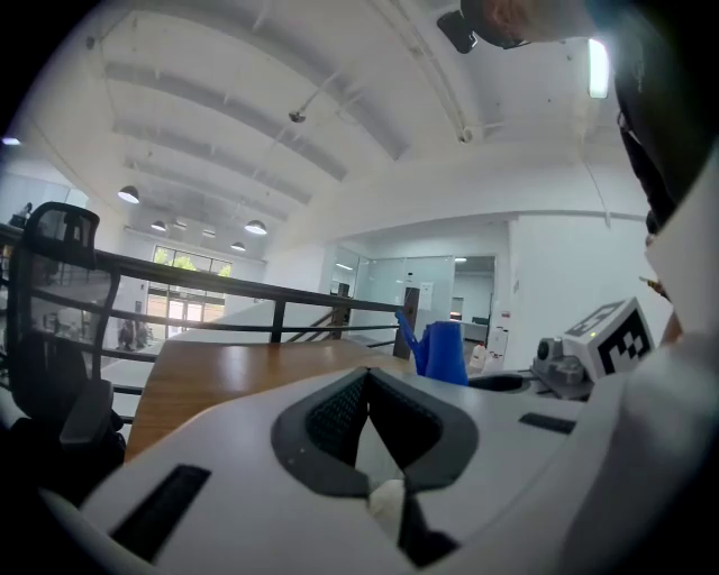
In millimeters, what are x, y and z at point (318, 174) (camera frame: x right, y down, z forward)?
(-978, -2553, 3370)

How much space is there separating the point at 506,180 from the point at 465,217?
676mm

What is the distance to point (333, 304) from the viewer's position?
3.781ft

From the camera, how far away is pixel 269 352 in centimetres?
65.6

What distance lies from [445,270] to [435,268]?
0.248 meters

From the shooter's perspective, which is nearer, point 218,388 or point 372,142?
point 218,388

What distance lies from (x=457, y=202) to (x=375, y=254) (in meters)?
3.258

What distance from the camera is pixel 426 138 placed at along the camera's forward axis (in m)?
2.038

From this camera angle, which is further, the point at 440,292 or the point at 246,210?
the point at 246,210

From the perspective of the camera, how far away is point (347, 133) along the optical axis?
2.303 metres

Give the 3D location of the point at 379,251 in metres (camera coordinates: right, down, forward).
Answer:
(0.506, -1.062, 4.869)

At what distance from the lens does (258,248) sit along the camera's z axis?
5.781 meters

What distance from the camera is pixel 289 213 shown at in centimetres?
497.4

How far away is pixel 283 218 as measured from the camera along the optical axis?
5074 millimetres

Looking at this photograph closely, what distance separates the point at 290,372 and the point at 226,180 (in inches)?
205.07

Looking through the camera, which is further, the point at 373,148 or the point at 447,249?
the point at 447,249

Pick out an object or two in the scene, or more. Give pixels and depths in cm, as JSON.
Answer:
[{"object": "blue watering can", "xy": [446, 350], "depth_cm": 12.7}]

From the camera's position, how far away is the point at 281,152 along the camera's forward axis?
270.8 cm
